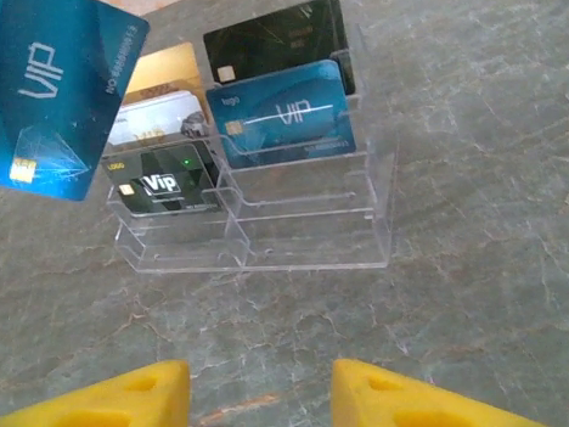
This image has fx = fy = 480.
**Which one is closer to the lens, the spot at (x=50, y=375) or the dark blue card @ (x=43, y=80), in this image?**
The dark blue card @ (x=43, y=80).

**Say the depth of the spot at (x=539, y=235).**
257 mm.

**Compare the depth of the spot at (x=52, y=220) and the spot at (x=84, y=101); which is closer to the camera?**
The spot at (x=84, y=101).

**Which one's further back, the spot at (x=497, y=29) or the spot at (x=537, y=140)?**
The spot at (x=497, y=29).

